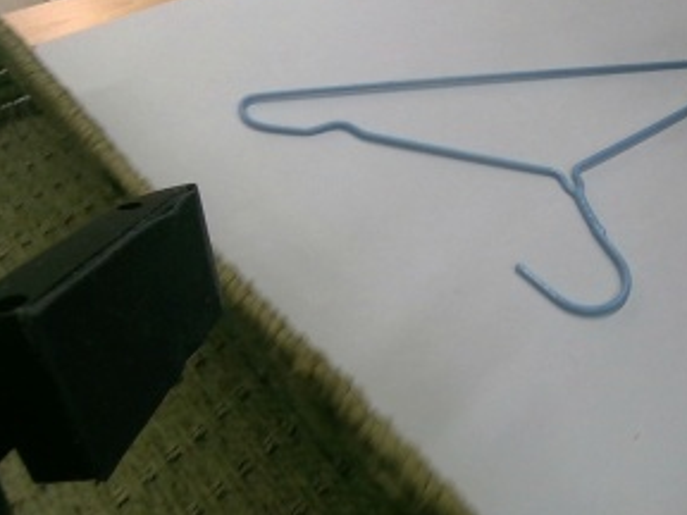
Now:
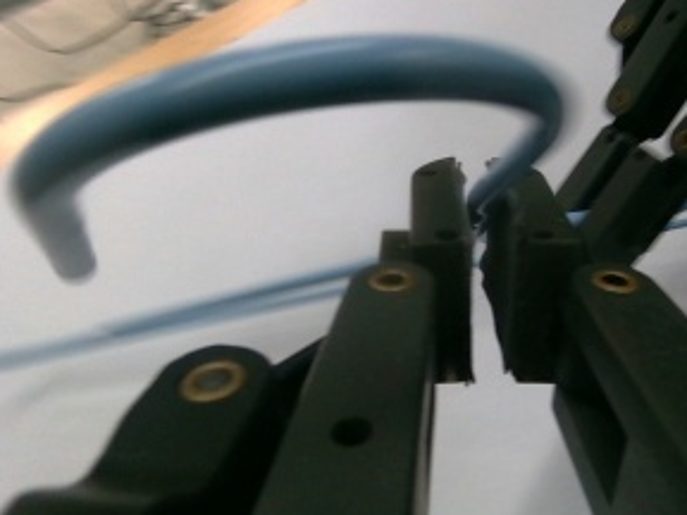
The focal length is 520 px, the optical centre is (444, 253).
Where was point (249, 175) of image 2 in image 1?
[406, 19]
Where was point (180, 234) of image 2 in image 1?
[359, 46]
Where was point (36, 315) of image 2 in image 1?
[265, 75]
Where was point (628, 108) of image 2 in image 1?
moved
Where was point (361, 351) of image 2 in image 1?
on the gripper
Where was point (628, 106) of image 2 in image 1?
moved
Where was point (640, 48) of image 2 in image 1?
moved
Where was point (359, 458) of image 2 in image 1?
on the gripper
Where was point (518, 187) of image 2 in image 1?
out of view
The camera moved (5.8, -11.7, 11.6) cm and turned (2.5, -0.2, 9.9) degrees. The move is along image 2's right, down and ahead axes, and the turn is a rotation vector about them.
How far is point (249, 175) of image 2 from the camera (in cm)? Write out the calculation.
Same point in image 1: (406, 19)
Lens distortion: small
Without the rotation = (406, 19) rotated by (-2.5, 0.2, -9.9) degrees = (371, 55)
Parallax in x = 371 - 249 = 122 px
Pixels from centre = 371 - 444 = -73 px
Depth = (focal length * move right - pixels from centre * move ahead) / parallax = (520 * 5.8 - (-73) * 11.6) / 122 = (3016 - (-846.8)) / 122 = 3862.8 / 122 = 31.7 cm
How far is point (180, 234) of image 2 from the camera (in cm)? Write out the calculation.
Same point in image 1: (359, 46)
Lens distortion: small
Without the rotation = (359, 46) rotated by (-2.5, 0.2, -9.9) degrees = (330, 89)
Parallax in x = 330 - 180 = 150 px
Pixels from centre = 330 - 444 = -114 px
Depth = (focal length * move right - pixels from centre * move ahead) / parallax = (520 * 5.8 - (-114) * 11.6) / 150 = (3016 - (-1322.4)) / 150 = 4338.4 / 150 = 28.9 cm
